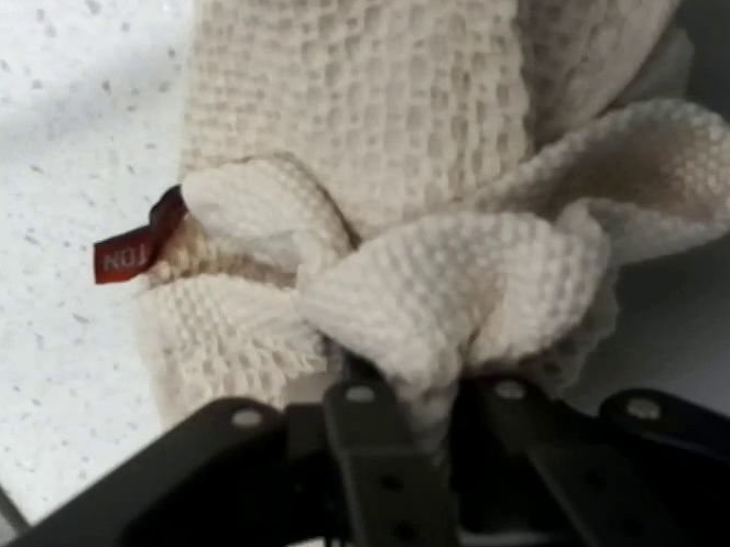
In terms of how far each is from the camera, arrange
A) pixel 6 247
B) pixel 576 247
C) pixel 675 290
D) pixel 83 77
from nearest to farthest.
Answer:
pixel 576 247
pixel 83 77
pixel 6 247
pixel 675 290

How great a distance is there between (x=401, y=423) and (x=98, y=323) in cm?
14.3

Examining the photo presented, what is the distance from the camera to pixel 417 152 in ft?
0.466

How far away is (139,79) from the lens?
0.197 m

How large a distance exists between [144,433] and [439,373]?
0.494 feet

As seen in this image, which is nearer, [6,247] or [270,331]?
[270,331]

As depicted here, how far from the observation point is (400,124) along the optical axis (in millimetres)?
142

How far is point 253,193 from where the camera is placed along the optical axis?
150 millimetres

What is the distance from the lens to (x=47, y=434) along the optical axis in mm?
249

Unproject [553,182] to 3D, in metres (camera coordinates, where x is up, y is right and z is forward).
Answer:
(0.016, 0.032, 0.144)

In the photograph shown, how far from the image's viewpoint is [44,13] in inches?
7.34

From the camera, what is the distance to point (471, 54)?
13.8 cm

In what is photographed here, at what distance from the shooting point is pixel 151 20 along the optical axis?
7.49 inches

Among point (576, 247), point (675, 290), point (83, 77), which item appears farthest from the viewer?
point (675, 290)

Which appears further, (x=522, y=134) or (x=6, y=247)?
(x=6, y=247)

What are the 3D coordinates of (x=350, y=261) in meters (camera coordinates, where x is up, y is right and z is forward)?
(0.002, -0.003, 0.135)

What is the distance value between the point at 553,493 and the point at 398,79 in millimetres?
74

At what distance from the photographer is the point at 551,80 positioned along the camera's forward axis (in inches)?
5.74

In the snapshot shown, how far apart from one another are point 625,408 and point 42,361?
0.575 feet

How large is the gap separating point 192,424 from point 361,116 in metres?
0.062

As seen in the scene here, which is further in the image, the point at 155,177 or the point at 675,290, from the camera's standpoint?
the point at 675,290

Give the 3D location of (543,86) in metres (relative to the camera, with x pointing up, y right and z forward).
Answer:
(0.032, 0.030, 0.146)

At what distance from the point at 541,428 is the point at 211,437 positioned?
4.7 cm
